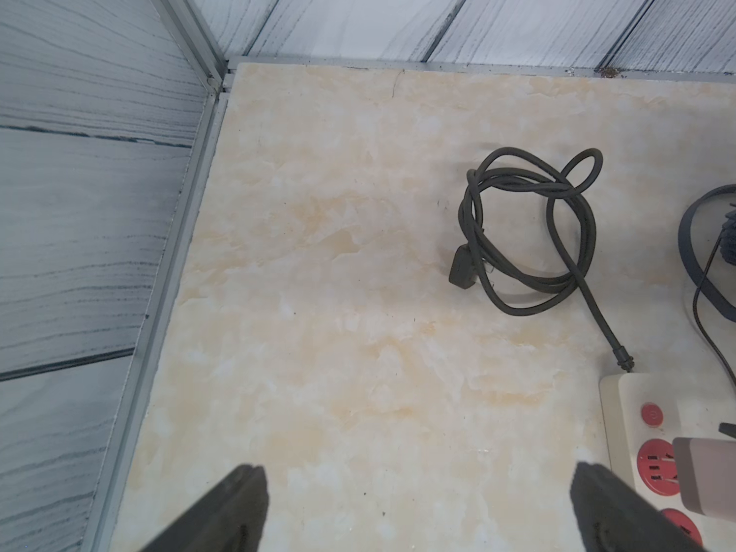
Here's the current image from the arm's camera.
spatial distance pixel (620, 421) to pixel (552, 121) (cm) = 30.1
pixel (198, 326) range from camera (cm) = 32.7
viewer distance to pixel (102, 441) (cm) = 33.2
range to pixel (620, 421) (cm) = 23.8
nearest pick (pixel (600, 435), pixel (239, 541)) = pixel (239, 541)
